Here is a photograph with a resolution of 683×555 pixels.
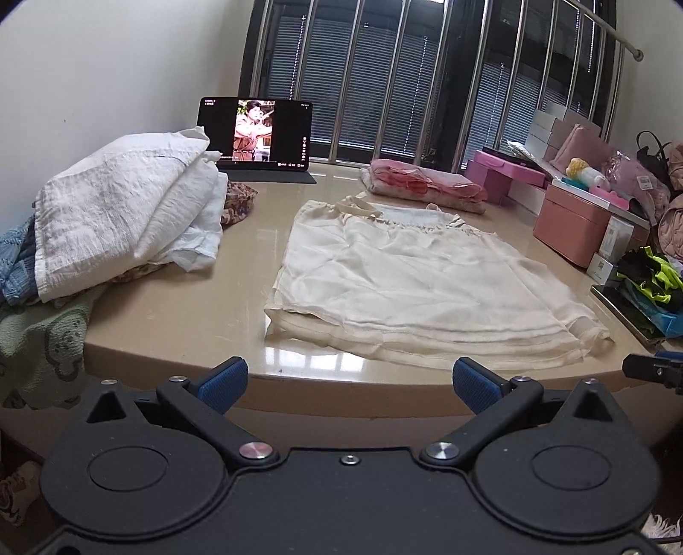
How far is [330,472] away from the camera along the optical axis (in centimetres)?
5.5

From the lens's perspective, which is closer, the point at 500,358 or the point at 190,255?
the point at 500,358

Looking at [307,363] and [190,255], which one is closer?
[307,363]

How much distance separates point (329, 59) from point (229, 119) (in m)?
0.384

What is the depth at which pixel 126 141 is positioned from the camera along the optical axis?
302mm

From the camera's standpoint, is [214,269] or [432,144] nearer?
[214,269]

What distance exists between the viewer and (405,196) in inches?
26.46

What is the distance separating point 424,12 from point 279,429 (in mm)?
1098

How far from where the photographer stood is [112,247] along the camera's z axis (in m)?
0.219

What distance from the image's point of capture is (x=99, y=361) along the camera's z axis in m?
0.190

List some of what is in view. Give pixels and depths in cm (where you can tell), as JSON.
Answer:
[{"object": "glossy beige tabletop", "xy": [179, 316], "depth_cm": 24.1}, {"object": "dark tablet", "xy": [255, 133], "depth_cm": 70.7}, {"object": "pale green knitted blanket", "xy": [43, 341]}]

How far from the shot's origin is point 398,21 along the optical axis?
720 mm

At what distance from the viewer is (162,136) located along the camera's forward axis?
14.13 inches

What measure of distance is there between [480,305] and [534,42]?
3.502 feet

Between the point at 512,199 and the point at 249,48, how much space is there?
0.934 meters

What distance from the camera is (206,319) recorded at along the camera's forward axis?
0.245 metres

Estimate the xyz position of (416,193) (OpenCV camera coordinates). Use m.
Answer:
(0.146, -0.192, 0.670)

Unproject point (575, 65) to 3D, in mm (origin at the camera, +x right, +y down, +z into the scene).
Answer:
(826, -787, 736)
